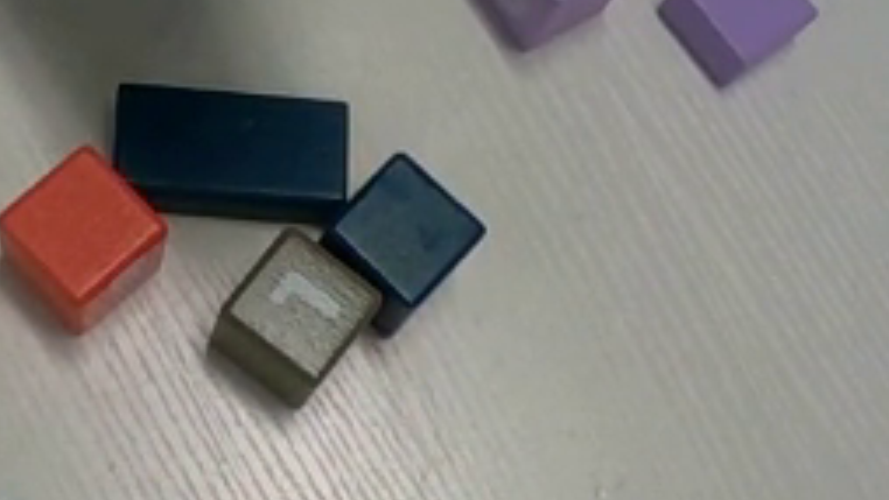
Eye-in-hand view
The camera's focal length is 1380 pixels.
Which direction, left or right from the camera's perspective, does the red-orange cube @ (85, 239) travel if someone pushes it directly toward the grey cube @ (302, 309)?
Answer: right
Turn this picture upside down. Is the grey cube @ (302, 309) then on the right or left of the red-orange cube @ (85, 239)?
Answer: left
